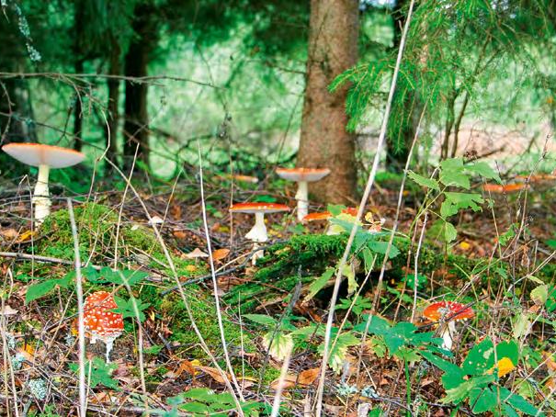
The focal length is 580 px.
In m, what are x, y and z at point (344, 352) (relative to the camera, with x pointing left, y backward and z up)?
(-0.25, -2.23, -0.55)

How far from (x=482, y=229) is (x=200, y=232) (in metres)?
2.64

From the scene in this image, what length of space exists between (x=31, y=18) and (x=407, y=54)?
5.62 meters

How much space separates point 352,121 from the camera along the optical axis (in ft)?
14.6

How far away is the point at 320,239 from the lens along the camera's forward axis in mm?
3446

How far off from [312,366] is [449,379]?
3.09 ft

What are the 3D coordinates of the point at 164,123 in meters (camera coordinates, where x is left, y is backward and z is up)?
(2.54, -12.99, 1.90)

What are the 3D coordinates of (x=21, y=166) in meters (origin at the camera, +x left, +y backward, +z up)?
(2.76, -6.29, 0.45)

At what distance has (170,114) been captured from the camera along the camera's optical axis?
42.0ft

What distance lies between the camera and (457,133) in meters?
5.07

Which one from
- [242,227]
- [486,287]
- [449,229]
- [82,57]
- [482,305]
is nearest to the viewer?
[449,229]

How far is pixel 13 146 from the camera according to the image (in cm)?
393

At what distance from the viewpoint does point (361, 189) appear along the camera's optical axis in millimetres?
5722

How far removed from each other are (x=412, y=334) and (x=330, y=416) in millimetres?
573

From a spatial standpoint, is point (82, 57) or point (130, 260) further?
point (82, 57)

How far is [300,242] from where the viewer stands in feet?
11.3

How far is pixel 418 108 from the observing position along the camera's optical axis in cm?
534

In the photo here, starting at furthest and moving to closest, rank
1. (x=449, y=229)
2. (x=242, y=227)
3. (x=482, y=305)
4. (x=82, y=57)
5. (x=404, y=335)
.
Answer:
(x=82, y=57) > (x=242, y=227) > (x=482, y=305) > (x=449, y=229) > (x=404, y=335)

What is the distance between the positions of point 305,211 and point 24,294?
7.93 ft

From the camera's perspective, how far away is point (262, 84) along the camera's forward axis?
806 cm

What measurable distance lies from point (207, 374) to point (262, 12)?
6.22 meters

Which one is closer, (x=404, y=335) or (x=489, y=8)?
(x=404, y=335)

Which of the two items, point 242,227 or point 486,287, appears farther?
point 242,227
